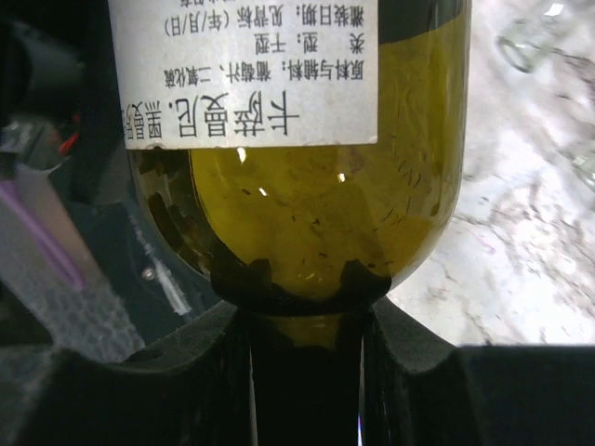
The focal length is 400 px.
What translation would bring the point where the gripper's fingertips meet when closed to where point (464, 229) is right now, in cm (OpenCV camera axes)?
(12.0, -1.5, 14.6)

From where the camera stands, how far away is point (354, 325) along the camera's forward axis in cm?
9.8

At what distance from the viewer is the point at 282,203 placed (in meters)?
0.066

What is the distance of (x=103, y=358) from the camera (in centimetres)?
42.2

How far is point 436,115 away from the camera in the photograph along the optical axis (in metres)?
0.072

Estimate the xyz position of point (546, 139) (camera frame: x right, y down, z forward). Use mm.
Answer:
(174, -58, 268)

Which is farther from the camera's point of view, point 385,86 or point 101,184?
point 101,184

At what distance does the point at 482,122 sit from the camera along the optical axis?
0.280 metres

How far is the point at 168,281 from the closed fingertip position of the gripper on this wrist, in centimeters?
26.8

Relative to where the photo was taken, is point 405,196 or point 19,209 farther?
point 19,209

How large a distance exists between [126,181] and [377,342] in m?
0.117

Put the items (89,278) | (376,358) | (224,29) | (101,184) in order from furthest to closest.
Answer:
(89,278), (101,184), (376,358), (224,29)

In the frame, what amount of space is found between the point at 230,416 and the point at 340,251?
47 millimetres

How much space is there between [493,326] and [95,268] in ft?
1.201

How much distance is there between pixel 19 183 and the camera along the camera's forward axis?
423 mm

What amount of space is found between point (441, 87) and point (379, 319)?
0.172 feet

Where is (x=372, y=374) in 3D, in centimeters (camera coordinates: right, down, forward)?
(1.7, 3.4, 9.0)

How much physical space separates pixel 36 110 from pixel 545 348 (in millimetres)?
410

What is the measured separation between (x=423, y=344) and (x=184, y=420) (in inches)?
1.78

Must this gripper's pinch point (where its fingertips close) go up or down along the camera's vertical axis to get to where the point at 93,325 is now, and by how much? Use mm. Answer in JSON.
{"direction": "down", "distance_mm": 84}

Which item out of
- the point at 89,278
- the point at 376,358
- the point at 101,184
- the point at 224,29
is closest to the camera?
the point at 224,29

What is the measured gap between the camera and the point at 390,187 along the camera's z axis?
0.069 meters

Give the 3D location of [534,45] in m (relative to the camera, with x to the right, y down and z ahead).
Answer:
(0.140, -0.105, 0.227)

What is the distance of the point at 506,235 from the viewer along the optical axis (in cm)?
28.6

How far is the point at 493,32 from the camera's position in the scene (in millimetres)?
269

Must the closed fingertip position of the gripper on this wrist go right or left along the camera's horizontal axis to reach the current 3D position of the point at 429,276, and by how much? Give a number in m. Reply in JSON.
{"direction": "right", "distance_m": 0.098}

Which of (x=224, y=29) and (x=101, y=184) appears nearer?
(x=224, y=29)
